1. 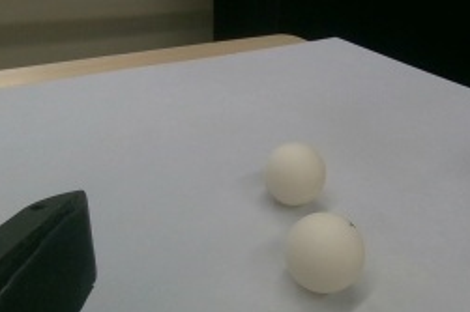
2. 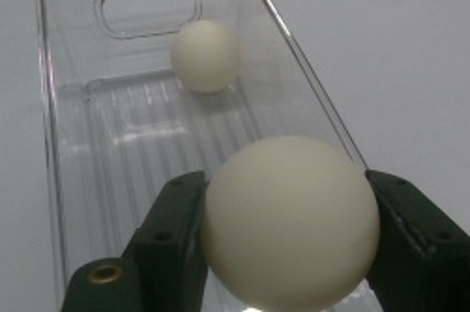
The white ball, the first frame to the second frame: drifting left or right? left
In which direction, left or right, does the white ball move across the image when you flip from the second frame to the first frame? right
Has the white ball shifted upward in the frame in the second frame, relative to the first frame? yes
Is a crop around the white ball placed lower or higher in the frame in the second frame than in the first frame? higher
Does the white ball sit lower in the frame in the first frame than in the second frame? yes
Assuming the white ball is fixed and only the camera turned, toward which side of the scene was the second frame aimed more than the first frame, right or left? right
